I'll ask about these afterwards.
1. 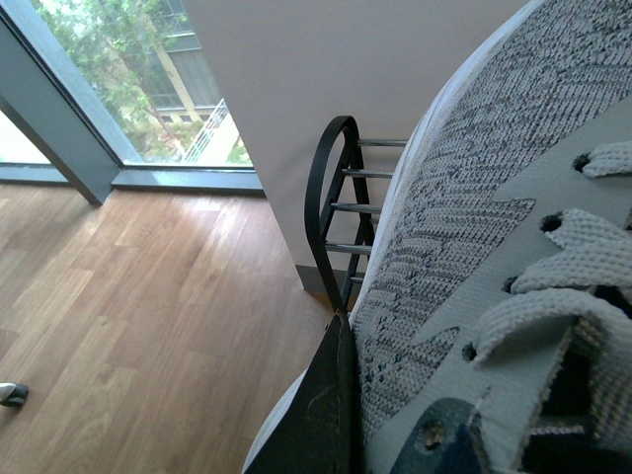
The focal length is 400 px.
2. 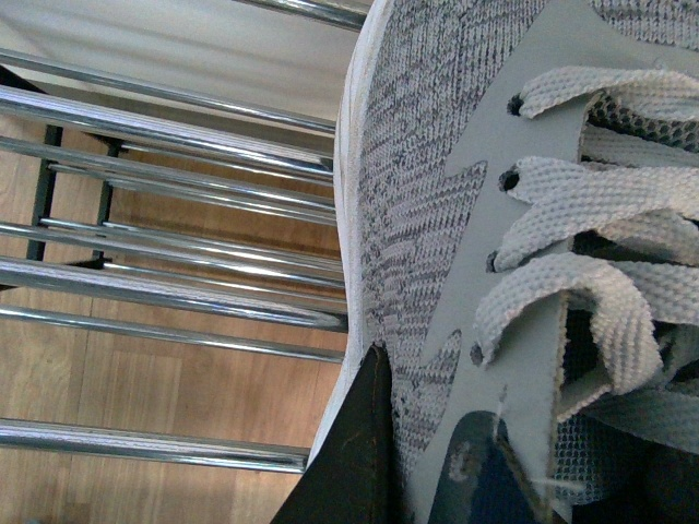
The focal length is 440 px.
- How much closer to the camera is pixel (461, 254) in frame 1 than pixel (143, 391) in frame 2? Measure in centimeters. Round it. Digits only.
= 55
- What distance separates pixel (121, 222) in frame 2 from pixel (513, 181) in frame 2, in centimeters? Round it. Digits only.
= 63
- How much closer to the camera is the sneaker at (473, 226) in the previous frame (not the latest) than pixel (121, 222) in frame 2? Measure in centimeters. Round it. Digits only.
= 52
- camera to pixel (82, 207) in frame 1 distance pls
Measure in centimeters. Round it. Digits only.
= 149
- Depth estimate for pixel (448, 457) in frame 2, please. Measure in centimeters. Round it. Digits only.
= 6
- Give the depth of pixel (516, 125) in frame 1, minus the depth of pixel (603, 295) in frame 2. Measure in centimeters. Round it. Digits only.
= 3
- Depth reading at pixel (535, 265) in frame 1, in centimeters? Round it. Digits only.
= 6
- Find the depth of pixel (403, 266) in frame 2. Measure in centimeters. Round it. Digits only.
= 8
